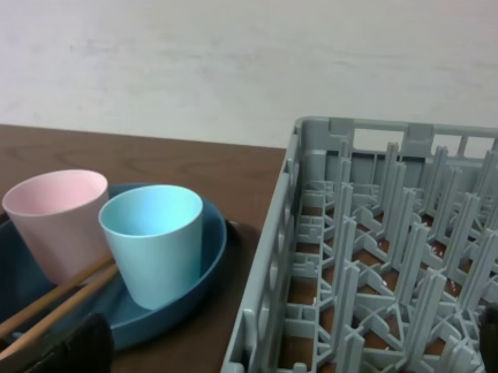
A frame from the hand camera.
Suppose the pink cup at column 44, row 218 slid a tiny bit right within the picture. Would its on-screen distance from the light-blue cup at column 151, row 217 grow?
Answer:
no
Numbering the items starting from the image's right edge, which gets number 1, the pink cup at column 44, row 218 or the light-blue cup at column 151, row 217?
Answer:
the light-blue cup
